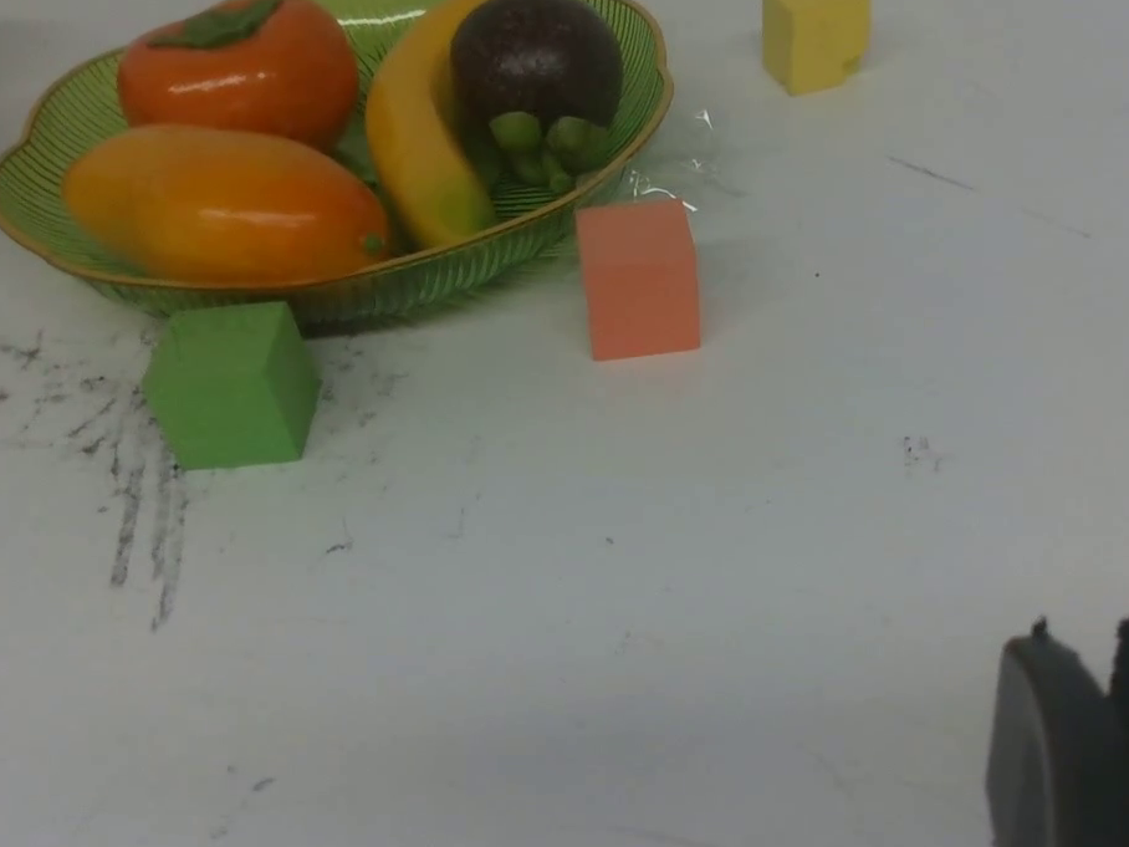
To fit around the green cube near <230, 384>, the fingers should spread 5.4 centimeters.
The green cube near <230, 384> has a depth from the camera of 31.4 centimeters.
